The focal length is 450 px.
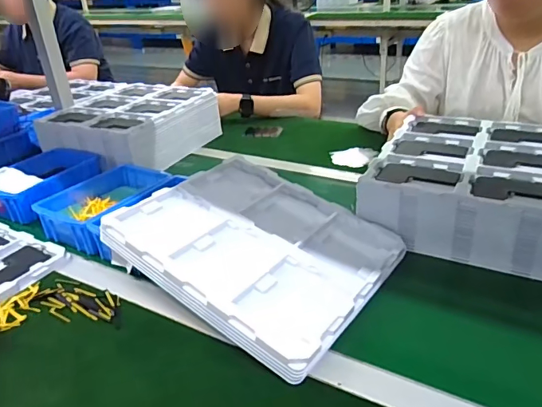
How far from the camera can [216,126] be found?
1131 mm

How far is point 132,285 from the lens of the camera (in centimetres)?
62.5

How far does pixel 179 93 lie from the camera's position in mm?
1130

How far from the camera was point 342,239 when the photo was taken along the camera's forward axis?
2.126 ft

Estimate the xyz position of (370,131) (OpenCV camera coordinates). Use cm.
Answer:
(25.2, -18.4, 115.5)

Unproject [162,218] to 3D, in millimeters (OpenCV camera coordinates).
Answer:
(-149, 20, 620)

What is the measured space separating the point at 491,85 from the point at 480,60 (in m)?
0.066

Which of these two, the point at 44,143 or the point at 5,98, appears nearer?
the point at 44,143

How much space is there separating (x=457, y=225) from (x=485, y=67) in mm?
616

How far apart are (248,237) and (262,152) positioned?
1.702 ft

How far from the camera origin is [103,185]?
0.845 metres

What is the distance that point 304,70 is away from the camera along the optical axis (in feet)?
4.388

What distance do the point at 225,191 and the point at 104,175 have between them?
28.6 centimetres

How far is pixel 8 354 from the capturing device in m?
0.526

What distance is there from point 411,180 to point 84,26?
1.597 m

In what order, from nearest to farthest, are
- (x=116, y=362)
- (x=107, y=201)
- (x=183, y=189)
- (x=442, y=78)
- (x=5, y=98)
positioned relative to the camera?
(x=116, y=362) → (x=183, y=189) → (x=107, y=201) → (x=442, y=78) → (x=5, y=98)

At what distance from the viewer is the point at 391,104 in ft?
3.562

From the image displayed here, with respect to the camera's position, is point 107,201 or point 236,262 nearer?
point 236,262

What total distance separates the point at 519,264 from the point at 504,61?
63.2cm

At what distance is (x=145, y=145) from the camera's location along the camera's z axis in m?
0.923

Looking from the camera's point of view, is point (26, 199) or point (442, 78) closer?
point (26, 199)

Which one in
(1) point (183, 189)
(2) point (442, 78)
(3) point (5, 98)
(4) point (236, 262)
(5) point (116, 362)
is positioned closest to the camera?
(5) point (116, 362)

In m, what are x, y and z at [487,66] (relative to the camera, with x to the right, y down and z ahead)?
(0.510, -0.322, 1.071)
